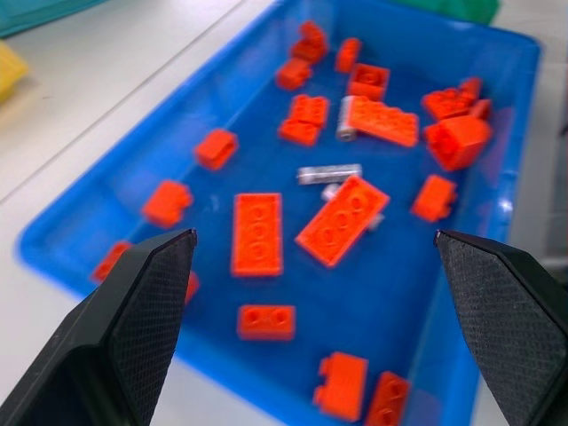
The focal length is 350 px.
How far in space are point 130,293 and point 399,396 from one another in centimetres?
16.4

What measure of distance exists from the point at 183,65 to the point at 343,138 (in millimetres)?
188

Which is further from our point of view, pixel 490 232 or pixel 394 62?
pixel 394 62

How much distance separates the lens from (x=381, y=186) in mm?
272

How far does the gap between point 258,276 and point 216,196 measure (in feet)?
0.241

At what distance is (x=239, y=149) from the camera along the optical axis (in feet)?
0.961

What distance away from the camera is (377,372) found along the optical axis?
19.6cm

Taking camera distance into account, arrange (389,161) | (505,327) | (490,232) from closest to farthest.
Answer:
(505,327) → (490,232) → (389,161)

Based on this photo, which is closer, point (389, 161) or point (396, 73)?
point (389, 161)

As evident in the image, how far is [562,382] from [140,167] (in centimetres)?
23.6

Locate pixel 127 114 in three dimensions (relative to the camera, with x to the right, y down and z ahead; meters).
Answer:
(-0.141, -0.092, 0.313)

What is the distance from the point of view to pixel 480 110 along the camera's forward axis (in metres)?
0.297

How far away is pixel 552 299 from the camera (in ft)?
0.201

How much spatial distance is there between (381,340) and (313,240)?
74mm

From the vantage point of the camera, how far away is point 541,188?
26.8 centimetres

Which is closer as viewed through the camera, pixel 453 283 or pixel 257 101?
pixel 453 283

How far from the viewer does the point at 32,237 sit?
185 mm

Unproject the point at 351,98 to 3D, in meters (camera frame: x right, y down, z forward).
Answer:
(0.059, -0.100, 0.297)

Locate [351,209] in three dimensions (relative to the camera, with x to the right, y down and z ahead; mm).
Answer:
(46, -4, 236)

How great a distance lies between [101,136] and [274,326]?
223 mm

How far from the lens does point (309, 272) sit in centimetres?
23.4

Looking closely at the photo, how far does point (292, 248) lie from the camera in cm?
24.3

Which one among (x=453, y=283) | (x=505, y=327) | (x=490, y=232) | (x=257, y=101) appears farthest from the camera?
(x=257, y=101)
